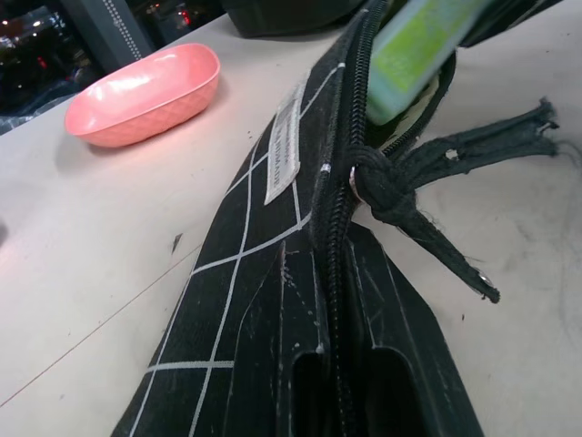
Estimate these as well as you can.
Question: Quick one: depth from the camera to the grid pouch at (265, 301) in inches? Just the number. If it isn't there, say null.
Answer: 3

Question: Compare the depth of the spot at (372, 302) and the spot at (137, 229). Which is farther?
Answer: spot at (137, 229)

